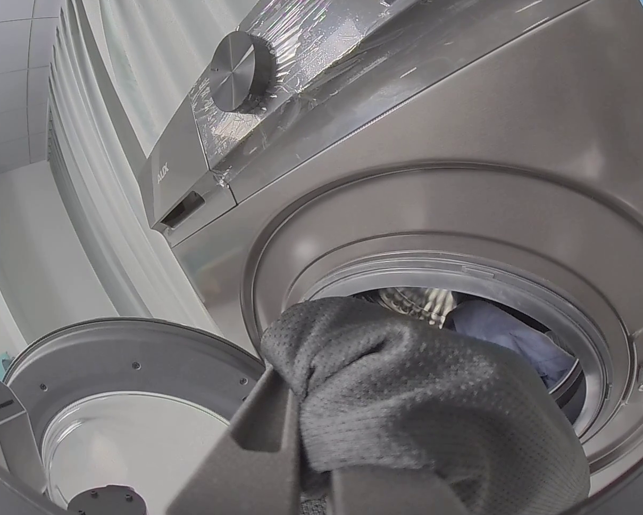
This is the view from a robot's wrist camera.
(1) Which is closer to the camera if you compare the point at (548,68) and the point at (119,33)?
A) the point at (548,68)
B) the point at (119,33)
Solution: A
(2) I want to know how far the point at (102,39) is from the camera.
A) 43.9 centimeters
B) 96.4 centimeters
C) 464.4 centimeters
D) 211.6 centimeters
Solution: B
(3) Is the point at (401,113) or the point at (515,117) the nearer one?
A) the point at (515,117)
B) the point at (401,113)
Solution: A
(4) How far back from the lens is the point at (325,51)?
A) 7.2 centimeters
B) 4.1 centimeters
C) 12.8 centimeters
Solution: C
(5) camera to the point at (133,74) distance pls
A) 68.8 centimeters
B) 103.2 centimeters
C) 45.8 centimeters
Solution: B
